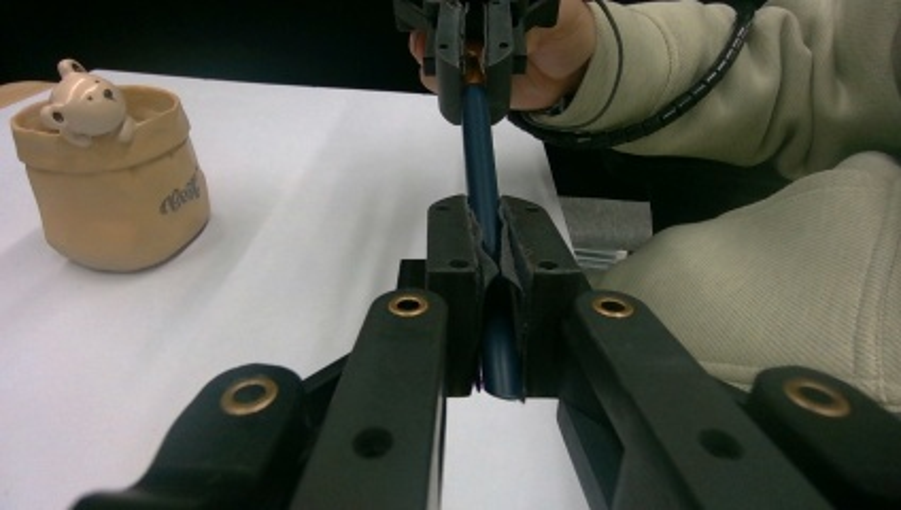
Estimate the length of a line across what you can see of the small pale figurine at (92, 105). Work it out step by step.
Physical span ≈ 3.3 cm
Opposite edges: (70, 142), (106, 82)
Span in the image = √((106 - 70)² + (142 - 82)²) = 70 px
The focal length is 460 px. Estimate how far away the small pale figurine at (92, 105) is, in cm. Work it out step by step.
Distance = focal length × physical span / span in the image = 460 × 3.3 / 70 = 21.7 cm
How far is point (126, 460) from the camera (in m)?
0.173
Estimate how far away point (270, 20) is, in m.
0.794
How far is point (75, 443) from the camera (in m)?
0.177
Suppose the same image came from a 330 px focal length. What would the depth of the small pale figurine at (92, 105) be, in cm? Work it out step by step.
Distance = focal length × physical span / span in the image = 330 × 3.3 / 70 = 15.6 cm
